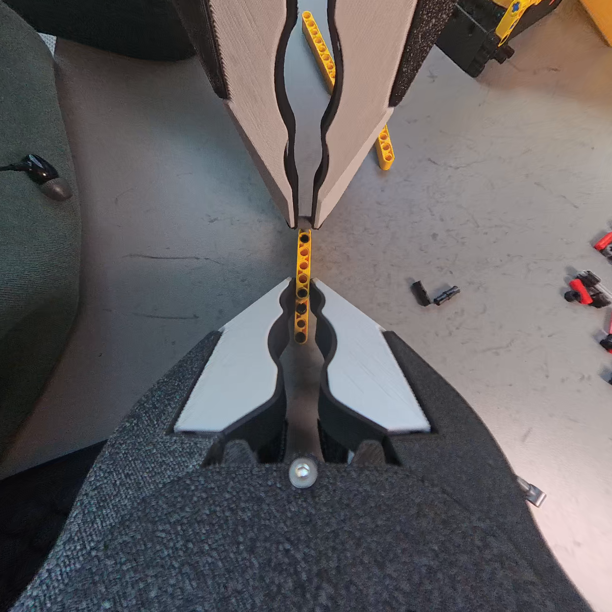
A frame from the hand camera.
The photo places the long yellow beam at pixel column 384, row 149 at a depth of 17.6 cm.
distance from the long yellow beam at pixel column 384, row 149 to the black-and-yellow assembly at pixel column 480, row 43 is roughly 9.9 cm
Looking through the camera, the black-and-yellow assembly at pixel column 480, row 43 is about 17.6 cm away.
